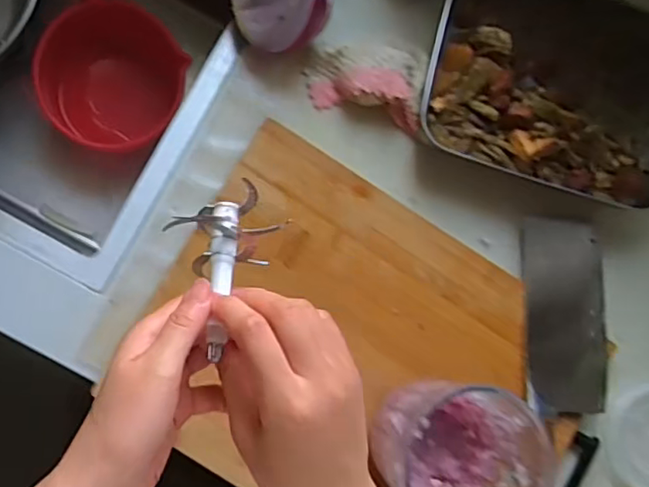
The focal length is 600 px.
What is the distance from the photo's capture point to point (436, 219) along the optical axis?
0.620m

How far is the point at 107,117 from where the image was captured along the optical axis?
0.718m

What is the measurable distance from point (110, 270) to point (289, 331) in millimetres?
280

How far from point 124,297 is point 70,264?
6.1 centimetres

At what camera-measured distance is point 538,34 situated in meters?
0.640

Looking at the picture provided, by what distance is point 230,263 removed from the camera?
0.356 meters

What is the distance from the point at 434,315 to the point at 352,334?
80 millimetres

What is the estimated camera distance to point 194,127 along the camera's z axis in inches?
21.96

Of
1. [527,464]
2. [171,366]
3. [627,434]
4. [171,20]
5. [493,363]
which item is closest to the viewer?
[171,366]

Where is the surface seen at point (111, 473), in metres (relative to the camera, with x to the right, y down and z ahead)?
(-0.103, 0.109, 0.276)

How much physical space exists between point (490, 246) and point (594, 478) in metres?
0.249

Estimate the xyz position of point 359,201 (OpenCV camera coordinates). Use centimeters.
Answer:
(2.7, -4.0, 57.9)

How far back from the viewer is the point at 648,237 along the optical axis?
0.712 m

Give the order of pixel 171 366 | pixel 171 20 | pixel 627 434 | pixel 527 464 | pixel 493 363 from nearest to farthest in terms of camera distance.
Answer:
pixel 171 366 → pixel 527 464 → pixel 493 363 → pixel 627 434 → pixel 171 20

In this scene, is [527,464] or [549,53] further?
[549,53]

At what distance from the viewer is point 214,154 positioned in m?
0.550

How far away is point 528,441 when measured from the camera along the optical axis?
51.2 cm

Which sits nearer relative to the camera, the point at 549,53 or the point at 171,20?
the point at 549,53

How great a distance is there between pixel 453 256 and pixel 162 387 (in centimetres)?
38.1

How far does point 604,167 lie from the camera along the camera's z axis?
65.1 centimetres

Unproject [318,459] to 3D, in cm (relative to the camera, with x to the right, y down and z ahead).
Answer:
(-0.6, 10.8, 31.0)

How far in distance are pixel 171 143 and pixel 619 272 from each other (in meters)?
0.518
